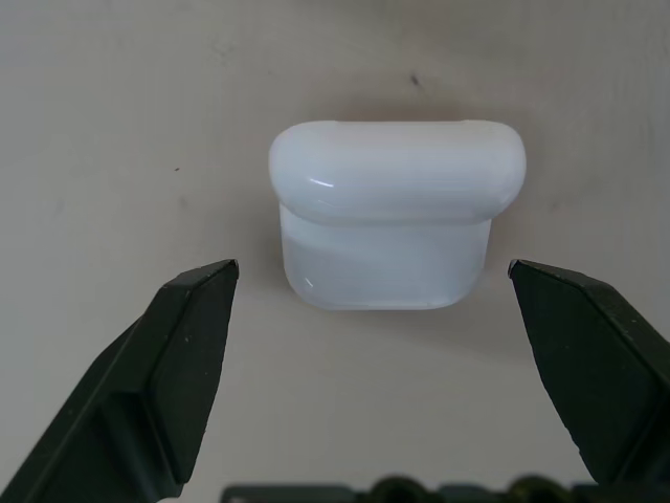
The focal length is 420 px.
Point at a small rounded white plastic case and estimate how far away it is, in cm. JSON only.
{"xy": [389, 204], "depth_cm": 8.0}
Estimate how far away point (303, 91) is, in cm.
9.5
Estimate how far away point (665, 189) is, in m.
0.104
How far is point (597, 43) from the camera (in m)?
0.090
